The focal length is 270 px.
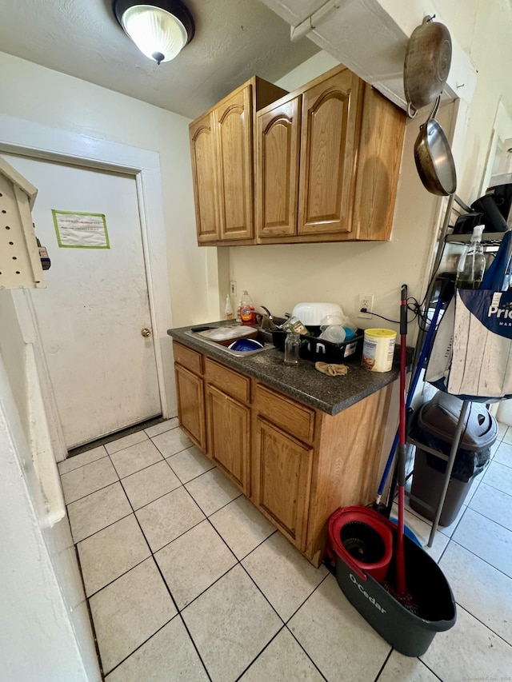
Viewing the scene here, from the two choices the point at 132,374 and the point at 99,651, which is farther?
the point at 132,374

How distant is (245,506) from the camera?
5.23 feet

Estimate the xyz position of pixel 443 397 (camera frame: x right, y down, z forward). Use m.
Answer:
(1.02, 0.31, 1.46)

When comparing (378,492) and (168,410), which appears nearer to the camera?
(378,492)

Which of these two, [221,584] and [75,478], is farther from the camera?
[75,478]

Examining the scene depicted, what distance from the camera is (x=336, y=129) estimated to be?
114 cm

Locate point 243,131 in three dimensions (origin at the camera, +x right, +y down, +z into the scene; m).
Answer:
(-0.07, -1.16, 1.49)

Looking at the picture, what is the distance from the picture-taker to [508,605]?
1.14 metres

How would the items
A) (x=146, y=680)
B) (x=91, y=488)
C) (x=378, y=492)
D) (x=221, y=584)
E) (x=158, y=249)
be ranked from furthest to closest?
(x=158, y=249)
(x=91, y=488)
(x=378, y=492)
(x=221, y=584)
(x=146, y=680)

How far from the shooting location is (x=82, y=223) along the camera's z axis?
5.99 ft

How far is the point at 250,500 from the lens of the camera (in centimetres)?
157

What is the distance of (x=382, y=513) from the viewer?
1.42m

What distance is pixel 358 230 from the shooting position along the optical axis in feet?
3.87

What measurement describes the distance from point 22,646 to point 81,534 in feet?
3.87

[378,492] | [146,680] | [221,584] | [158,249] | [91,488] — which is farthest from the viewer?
[158,249]

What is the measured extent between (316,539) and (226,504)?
62 centimetres

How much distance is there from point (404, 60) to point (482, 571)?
6.88 ft

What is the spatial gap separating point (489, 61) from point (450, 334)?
4.42 ft

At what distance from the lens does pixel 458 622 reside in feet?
3.58

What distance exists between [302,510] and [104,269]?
199 centimetres

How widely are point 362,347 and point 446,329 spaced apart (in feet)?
1.18

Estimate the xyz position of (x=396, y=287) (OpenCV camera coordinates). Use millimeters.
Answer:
(711, -271, 1356)

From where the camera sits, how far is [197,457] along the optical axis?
200 cm
